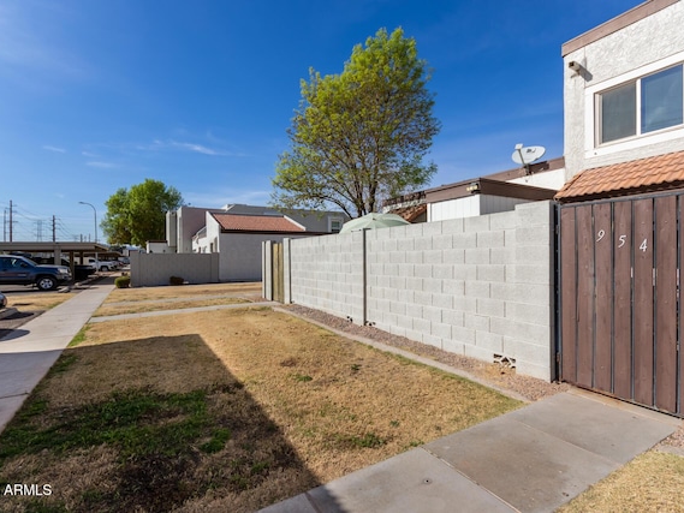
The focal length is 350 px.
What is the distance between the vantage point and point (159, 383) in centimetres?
480

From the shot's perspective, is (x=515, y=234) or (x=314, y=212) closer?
(x=515, y=234)

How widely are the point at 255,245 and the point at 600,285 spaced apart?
72.2 ft

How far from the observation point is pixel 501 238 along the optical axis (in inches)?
196

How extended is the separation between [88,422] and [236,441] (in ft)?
5.60

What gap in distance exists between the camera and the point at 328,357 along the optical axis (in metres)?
5.90

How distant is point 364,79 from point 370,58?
1.09m

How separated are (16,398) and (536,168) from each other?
14824 mm

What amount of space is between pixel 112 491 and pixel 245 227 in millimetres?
22572

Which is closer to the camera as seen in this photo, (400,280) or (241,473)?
(241,473)

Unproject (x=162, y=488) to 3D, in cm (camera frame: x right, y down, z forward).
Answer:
(-129, 167, 258)

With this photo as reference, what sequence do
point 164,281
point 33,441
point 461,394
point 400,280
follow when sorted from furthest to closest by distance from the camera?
point 164,281, point 400,280, point 461,394, point 33,441

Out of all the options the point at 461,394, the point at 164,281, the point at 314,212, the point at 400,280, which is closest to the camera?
the point at 461,394

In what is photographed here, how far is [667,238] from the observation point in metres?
3.34

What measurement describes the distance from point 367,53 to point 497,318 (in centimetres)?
1318

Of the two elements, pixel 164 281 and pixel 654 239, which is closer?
pixel 654 239

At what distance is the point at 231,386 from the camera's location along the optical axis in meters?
4.66

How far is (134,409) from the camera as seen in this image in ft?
13.1

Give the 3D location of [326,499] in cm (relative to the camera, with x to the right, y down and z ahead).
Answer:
(-10, 163, 238)

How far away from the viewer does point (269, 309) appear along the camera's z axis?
1142 cm

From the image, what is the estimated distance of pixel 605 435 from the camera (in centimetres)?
308

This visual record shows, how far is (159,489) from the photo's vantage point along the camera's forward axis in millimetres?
2569

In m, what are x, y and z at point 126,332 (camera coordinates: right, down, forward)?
(-4.96, 1.75, 8.30)
